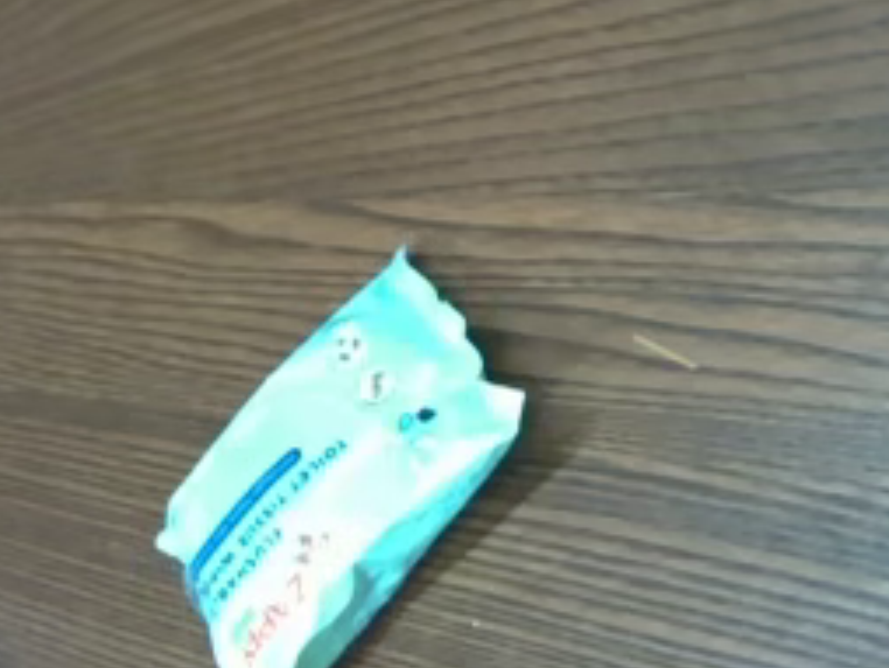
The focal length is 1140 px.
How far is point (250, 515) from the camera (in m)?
0.310
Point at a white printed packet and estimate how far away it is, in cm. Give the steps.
Pixel: (362, 442)
Opposite edges: (210, 631), (464, 319)
Apparent size = sqrt((464 - 210)^2 + (631 - 319)^2) = 402 px
Real size: about 10.9 cm
Distance from the camera = focal length * real size / apparent size = 1140 * 10.9 / 402 = 30.9 cm
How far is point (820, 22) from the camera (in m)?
0.300
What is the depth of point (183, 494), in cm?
32.3
